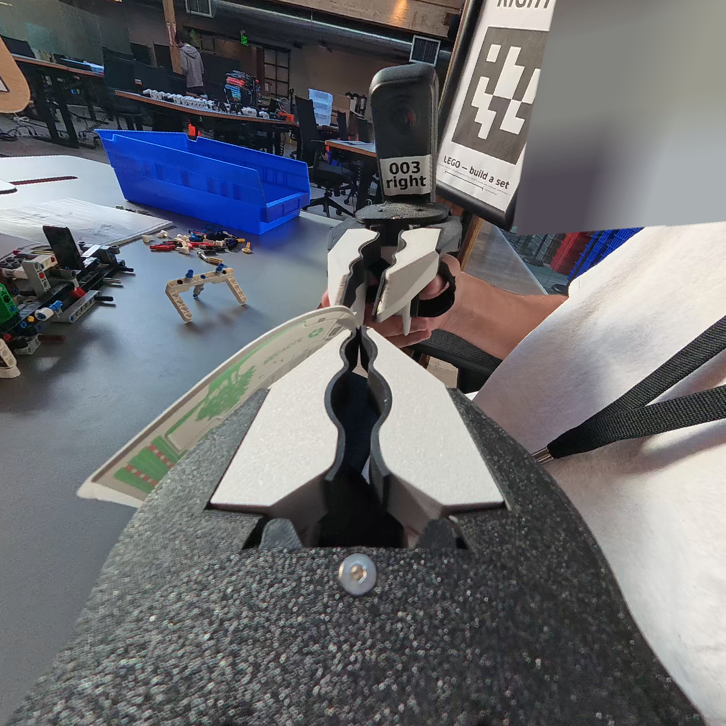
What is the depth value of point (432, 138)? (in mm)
Around 215 mm.

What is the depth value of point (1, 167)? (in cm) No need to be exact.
Its depth is about 57 cm.

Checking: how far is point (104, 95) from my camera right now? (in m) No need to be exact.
About 3.85 m.

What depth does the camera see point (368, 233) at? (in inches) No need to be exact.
The depth is 8 in.

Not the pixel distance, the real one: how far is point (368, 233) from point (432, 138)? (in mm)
Roughly 81 mm in a straight line.

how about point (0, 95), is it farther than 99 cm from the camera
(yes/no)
no

